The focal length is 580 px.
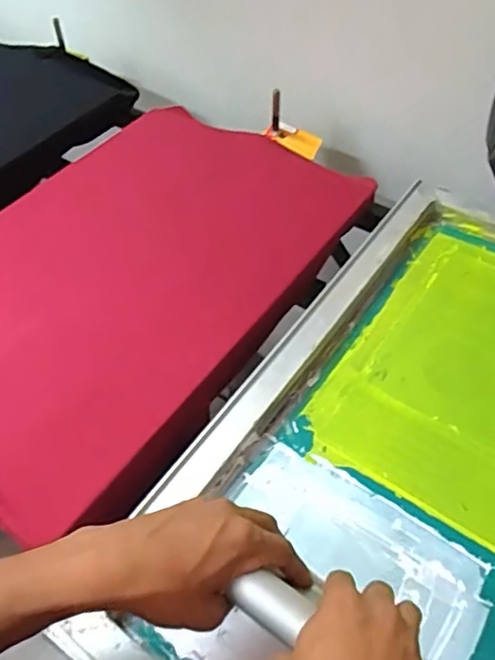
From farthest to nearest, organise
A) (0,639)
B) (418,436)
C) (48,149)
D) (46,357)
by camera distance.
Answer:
(48,149) > (46,357) > (418,436) > (0,639)

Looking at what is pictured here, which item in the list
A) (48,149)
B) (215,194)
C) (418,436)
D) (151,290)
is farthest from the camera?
(48,149)

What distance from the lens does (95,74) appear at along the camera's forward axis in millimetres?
1070

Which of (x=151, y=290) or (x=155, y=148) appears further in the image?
(x=155, y=148)

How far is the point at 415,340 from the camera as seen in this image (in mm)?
634

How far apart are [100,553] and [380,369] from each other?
14.24 inches

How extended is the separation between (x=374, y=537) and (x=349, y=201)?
1.531ft

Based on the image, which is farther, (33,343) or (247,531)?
(33,343)

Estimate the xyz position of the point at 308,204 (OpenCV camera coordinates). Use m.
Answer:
(0.084, -0.176, 0.808)

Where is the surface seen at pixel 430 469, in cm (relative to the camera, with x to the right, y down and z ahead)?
(16.5, 12.6, 54.0)

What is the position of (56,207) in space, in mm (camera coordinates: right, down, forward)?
(-260, -168, 776)

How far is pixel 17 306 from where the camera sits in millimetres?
686

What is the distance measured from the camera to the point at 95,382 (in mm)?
644

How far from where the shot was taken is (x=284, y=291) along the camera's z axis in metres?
0.688

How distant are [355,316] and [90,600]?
0.419 m

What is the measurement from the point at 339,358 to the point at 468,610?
255 mm

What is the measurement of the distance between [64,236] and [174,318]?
191mm

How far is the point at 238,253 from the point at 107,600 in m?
0.495

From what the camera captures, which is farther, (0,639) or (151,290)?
(151,290)

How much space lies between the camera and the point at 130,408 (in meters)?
0.624

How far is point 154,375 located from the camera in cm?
65.1

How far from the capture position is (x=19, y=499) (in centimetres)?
54.8

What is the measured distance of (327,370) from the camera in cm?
60.9
